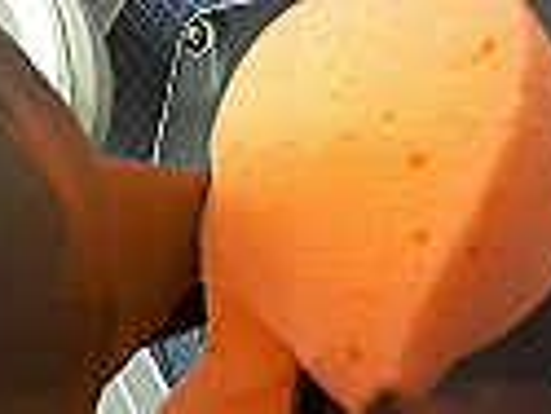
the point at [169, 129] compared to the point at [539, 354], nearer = the point at [539, 354]
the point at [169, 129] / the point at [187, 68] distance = 10.4 cm
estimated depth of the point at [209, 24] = 61.0 cm
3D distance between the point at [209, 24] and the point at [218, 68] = 8.0 cm
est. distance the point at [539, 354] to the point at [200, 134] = 50.1 cm
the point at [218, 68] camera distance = 59.4 cm
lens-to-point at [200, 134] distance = 60.0 cm
